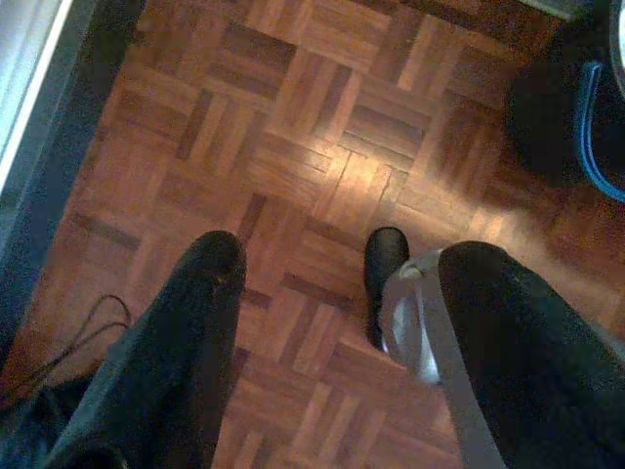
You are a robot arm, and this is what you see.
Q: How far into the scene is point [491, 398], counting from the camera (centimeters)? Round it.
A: 8
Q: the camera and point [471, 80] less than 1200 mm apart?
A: yes
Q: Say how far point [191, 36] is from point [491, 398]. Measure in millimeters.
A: 708
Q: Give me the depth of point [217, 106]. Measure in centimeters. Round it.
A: 64
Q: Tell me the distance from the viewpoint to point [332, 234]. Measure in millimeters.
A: 643
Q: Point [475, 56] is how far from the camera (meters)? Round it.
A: 0.62
